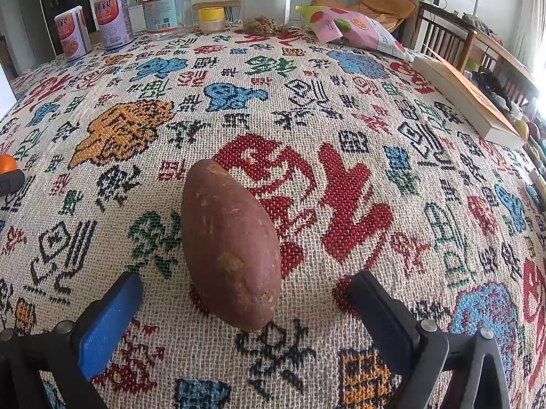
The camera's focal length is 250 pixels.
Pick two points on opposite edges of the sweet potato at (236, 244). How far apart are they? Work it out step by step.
Actual size ≈ 3.8 cm
Edges: (183, 250), (278, 240)
Size in pixels = sqrt((278 - 183)^2 + (250 - 240)^2) = 96 px
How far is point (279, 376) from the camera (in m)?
0.084
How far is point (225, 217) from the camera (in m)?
0.090
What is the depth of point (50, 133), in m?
0.192
